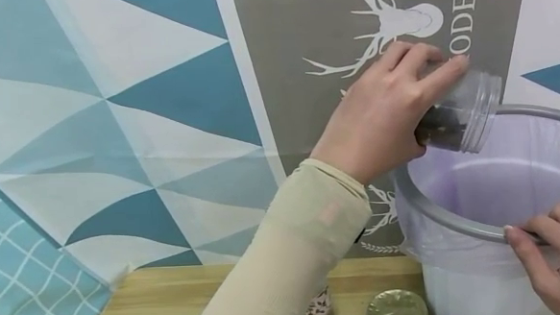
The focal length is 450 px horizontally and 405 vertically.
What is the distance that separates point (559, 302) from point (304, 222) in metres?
0.216

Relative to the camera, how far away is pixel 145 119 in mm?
612

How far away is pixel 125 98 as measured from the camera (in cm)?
59.9

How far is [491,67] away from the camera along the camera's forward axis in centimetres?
51.0

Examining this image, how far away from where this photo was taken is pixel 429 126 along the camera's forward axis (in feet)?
1.235

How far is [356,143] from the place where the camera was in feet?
1.127

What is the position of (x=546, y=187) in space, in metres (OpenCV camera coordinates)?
(0.344, 0.039, 0.524)

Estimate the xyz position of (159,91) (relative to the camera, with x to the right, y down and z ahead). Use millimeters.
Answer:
(-131, -81, 583)

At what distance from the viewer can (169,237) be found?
76.6 centimetres

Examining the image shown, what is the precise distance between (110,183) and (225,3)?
33.6cm

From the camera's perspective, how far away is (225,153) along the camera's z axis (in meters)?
0.618

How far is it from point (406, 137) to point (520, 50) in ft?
0.840

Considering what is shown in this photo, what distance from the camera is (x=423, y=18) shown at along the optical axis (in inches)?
18.60

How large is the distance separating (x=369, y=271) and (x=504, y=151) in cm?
30.7

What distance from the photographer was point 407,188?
0.434m

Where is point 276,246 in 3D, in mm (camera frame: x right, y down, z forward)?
(-3, 69, 317)
